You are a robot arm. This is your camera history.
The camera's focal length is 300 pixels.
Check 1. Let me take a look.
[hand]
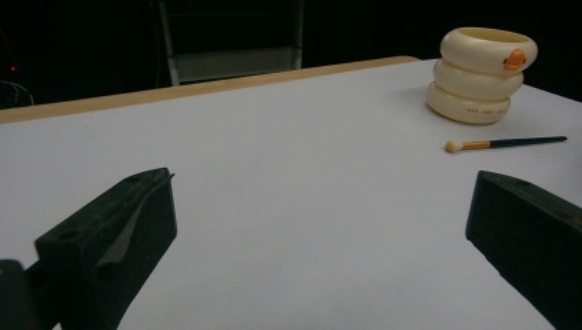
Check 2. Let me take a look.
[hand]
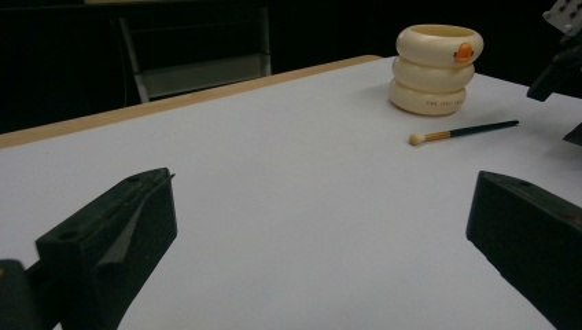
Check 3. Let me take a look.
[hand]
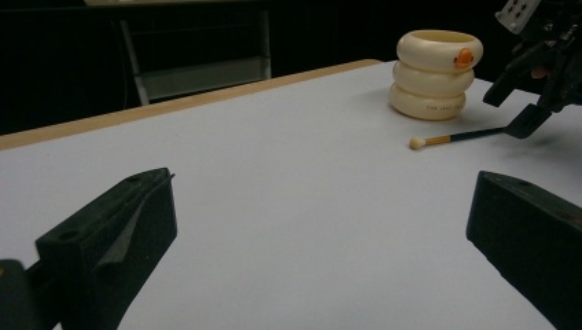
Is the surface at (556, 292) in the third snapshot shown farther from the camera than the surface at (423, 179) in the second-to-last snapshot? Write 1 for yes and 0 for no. 0
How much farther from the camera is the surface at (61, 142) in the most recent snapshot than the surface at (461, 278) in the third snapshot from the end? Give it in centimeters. 15.4 cm
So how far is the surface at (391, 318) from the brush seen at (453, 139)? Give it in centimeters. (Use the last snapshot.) Around 25.2 cm
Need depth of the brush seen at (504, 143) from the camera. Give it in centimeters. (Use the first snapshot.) Around 33.6 cm
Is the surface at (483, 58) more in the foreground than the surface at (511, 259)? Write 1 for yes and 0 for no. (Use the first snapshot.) 0
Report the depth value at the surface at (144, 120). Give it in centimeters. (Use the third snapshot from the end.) Around 35.5 cm
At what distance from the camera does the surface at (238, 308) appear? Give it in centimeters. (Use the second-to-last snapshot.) Around 18.1 cm
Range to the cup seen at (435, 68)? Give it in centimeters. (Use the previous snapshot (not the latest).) Around 36.3 cm
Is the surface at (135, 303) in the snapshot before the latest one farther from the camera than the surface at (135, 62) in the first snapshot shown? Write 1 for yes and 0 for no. 0
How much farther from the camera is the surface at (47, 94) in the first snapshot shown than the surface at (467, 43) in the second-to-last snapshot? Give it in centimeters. 115.1 cm
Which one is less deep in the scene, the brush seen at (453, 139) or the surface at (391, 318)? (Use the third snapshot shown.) The surface at (391, 318)
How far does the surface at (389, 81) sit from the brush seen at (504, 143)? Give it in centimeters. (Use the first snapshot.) Around 22.2 cm
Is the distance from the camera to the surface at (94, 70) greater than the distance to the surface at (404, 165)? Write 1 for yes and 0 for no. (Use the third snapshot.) 1
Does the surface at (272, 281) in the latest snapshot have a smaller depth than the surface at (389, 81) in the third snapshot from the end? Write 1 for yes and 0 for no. 1
